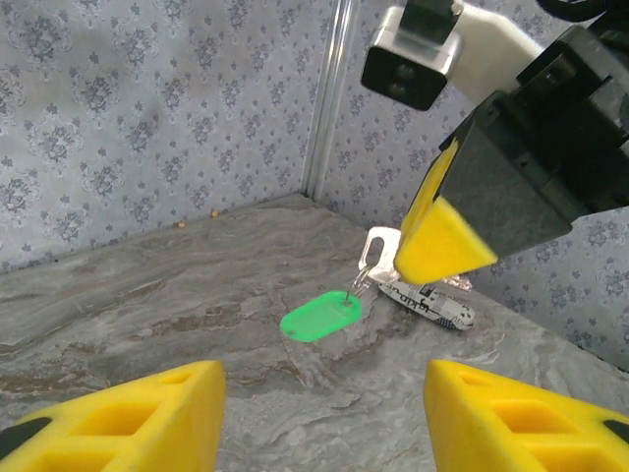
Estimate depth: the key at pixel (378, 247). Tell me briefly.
The key at pixel (378, 247) is at a depth of 17.3 cm.
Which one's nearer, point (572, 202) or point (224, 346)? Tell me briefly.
In the depth comparison of point (572, 202) and point (224, 346), the closer one is point (572, 202).
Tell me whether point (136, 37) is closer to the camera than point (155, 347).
Nope
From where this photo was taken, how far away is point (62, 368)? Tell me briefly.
Seen from the camera, point (62, 368) lies at a depth of 41.2 cm.
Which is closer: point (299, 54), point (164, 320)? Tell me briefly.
Comparing point (299, 54) with point (164, 320), the nearer to the camera is point (164, 320).
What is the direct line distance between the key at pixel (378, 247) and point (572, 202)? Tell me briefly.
The straight-line distance between the key at pixel (378, 247) and point (572, 202) is 8.3 cm.
